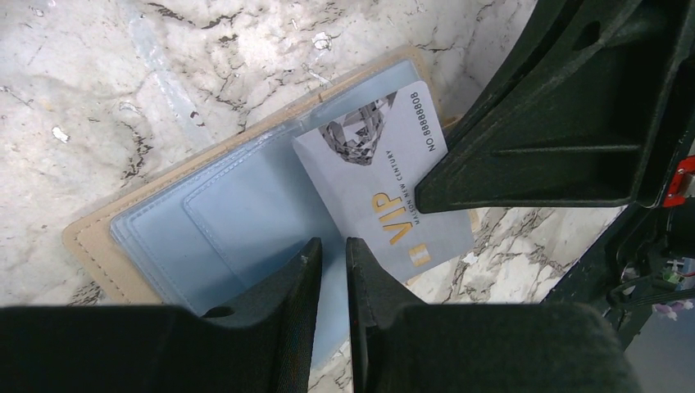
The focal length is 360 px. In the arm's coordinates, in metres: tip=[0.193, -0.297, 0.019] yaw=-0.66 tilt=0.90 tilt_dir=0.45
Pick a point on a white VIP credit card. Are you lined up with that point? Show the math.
White VIP credit card: pixel (370, 153)
Where the gripper would land if lowered vertically: (329, 243)
Offset right in the picture ~ 0.009 m
Offset up in the picture ~ 0.039 m
Picture right, in the arm's axes = (cos(yaw), sin(yaw)) = (cos(-0.66), sin(-0.66)) = (0.790, -0.613)
Picture up, in the arm's axes = (-sin(yaw), cos(yaw)) = (0.613, 0.790)
Move = offset right * picture right + offset up * picture up = 0.009 * (0.790, -0.613) + 0.039 * (0.613, 0.790) = (0.031, 0.025) m
Goal = tip + move = (0.193, -0.297) + (0.031, 0.025) = (0.224, -0.272) m
Distance to move = sqrt(0.031**2 + 0.025**2) = 0.040 m
Lined up (within 0.02 m)? 0.040 >= 0.02, so no
